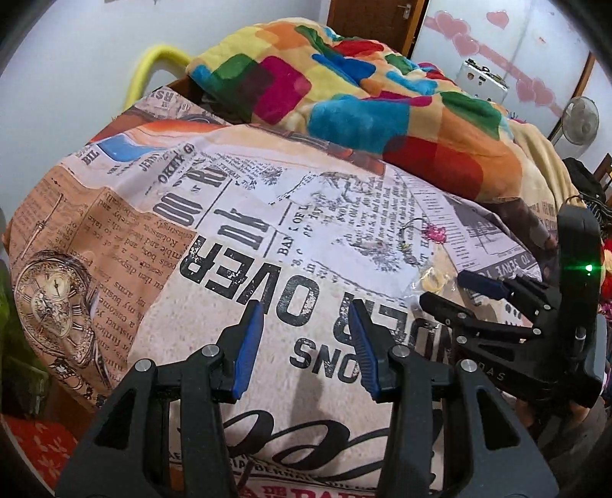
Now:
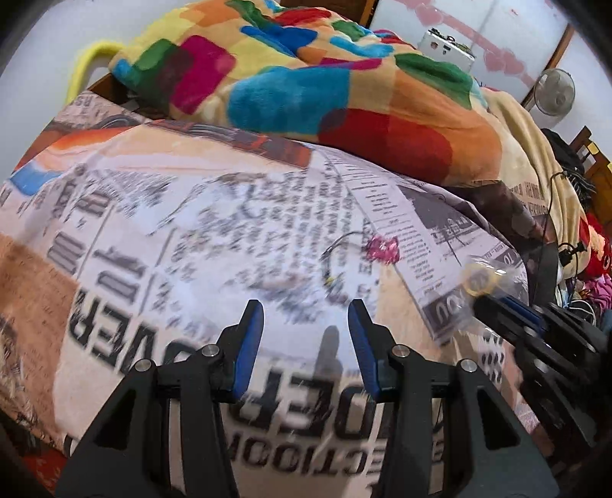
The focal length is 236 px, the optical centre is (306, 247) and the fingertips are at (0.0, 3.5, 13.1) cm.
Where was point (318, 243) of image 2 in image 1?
[395, 224]
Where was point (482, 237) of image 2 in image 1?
[504, 239]
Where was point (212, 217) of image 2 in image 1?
[322, 198]
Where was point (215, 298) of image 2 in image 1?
[328, 250]
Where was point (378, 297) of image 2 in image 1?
[433, 263]
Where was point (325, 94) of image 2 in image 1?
[390, 123]
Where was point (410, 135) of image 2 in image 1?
[452, 159]
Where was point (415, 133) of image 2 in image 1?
[455, 158]
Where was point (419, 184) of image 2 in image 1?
[457, 198]
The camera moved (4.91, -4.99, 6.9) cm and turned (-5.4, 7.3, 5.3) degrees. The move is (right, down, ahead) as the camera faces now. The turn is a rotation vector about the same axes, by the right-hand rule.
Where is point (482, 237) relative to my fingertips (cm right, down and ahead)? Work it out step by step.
In image 1: (504, 239)
Lens distortion: too large to triangulate
Depth by eye ≈ 20.9 cm
Right of the camera ≈ 19.7 cm
Down from the camera ≈ -1.1 cm
From the fingertips = (right, down, depth) − fingertips = (19.7, -1.1, 20.9) − (0.0, 3.5, 13.1) = (19.7, -4.6, 7.8) cm
Between the fingers? no
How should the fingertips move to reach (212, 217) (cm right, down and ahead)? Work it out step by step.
In image 1: (322, 198)
Lens distortion: too large to triangulate
Depth by eye ≈ 16.2 cm
Right of the camera ≈ -6.9 cm
Down from the camera ≈ -2.2 cm
From the fingertips = (right, down, depth) − fingertips = (-6.9, -2.2, 16.2) − (0.0, 3.5, 13.1) = (-6.9, -5.7, 3.1) cm
Between the fingers? no
